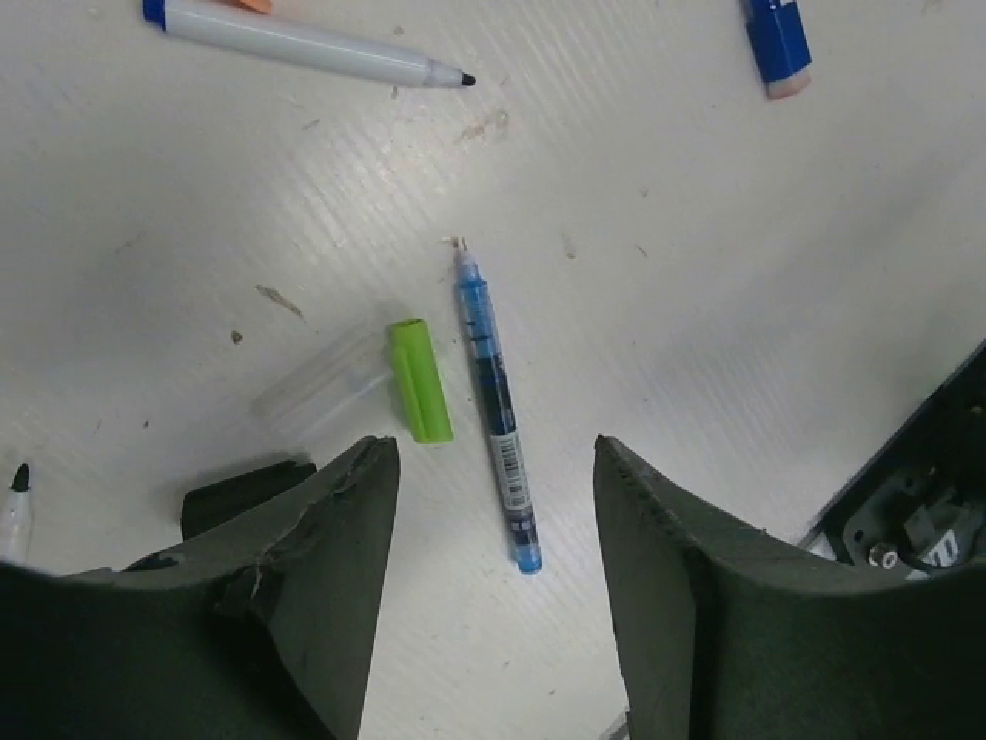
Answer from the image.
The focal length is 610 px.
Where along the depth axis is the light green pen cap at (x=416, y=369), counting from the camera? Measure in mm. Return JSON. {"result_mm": 189}
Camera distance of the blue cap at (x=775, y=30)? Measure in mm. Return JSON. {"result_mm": 211}
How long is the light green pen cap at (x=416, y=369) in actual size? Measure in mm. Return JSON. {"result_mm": 41}
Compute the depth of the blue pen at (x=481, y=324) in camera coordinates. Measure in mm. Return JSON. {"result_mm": 196}
